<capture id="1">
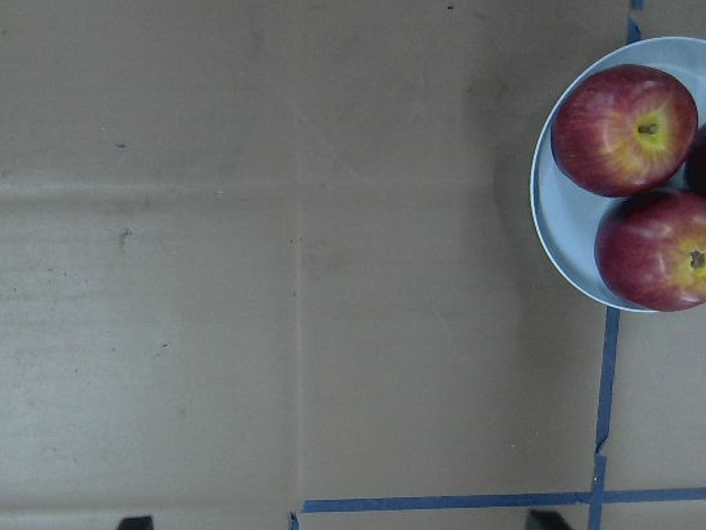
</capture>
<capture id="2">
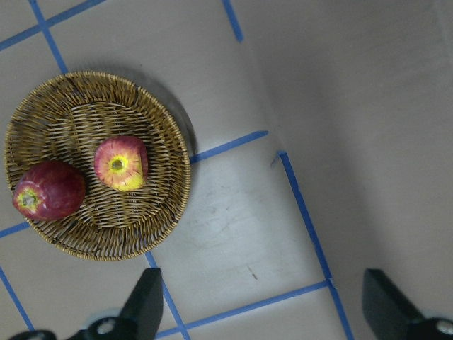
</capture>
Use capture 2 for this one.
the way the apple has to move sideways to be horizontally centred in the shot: right.
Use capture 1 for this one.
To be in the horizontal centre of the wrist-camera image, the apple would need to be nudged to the left.
